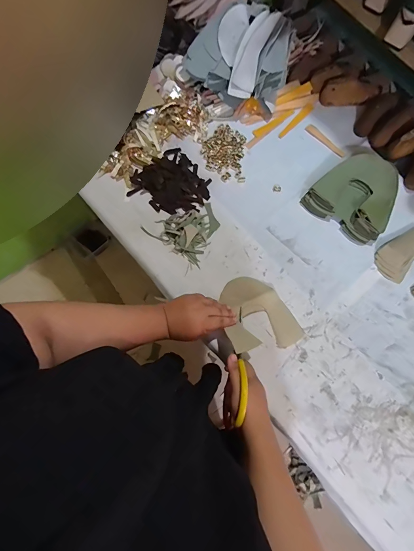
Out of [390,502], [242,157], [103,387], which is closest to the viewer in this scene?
[103,387]

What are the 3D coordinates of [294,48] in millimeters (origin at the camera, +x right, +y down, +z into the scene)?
(208, -544, 706)

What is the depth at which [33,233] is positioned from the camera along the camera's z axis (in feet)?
4.370

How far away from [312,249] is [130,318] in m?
0.405

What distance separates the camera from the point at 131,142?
671mm

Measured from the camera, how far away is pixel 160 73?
71.8cm

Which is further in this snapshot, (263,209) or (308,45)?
(308,45)

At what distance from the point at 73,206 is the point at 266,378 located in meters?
1.205

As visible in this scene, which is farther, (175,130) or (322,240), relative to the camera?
(175,130)

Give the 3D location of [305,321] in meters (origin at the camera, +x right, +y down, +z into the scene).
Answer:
(0.197, 0.093, 0.593)

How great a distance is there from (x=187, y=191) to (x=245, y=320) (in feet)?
1.014

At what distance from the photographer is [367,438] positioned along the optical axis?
0.542m

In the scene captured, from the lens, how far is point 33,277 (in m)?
1.484

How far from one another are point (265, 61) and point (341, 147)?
0.835 feet

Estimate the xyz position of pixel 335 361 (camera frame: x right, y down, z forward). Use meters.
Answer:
(0.252, 0.168, 0.578)

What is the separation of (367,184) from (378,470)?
1.834 ft

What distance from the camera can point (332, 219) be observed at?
64.3cm

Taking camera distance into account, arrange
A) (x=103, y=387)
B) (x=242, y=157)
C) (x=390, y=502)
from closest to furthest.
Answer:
(x=103, y=387) < (x=390, y=502) < (x=242, y=157)

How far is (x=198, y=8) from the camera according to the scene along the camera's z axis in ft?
2.164

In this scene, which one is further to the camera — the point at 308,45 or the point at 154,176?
the point at 308,45

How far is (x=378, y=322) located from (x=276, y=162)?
0.413 m

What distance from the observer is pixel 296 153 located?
2.279 ft

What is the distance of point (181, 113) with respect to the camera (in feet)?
2.329
